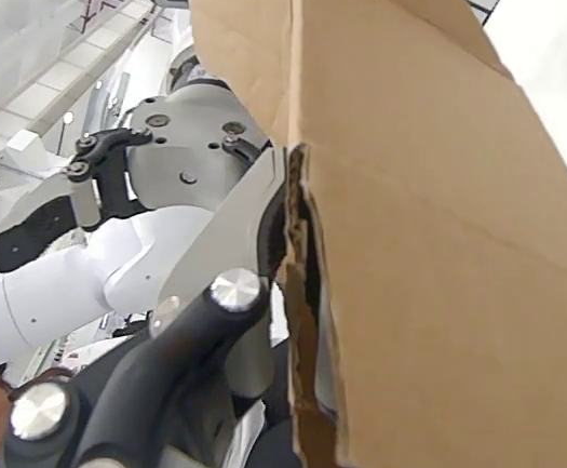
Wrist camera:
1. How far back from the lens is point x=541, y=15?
Around 409 mm.
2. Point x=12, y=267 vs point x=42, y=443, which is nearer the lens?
Point x=42, y=443.
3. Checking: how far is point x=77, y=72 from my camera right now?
Around 6125 mm.
